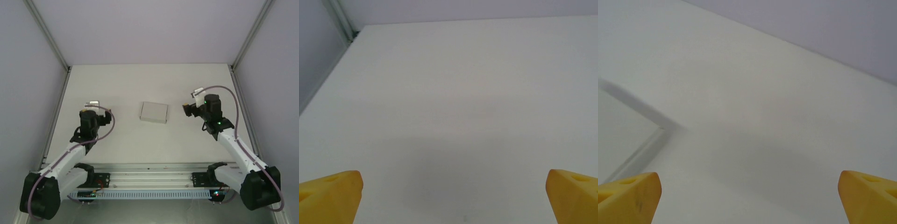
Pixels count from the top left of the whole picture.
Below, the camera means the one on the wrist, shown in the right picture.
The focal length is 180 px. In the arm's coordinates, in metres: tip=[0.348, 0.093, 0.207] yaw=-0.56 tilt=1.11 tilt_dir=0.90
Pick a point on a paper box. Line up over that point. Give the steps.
Paper box: pixel (621, 135)
Where the gripper would land: (719, 219)
Offset right in the picture: about -0.154 m
Offset up in the picture: about 0.103 m
Picture right, in the arm's axes = (cos(yaw), sin(yaw)) = (cos(-0.56), sin(-0.56)) = (0.847, -0.531)
Picture up, in the arm's axes = (-sin(yaw), cos(yaw)) = (0.531, 0.847)
Move = offset right * picture right + offset up * picture up = -0.154 * (0.847, -0.531) + 0.103 * (0.531, 0.847) = (-0.076, 0.169) m
New position = tip + move = (0.348, 0.093) + (-0.076, 0.169) = (0.272, 0.262) m
Distance to move = sqrt((-0.076)^2 + 0.169^2) = 0.185 m
Lined up before the move (within 0.02 m)? 0.185 >= 0.02, so no
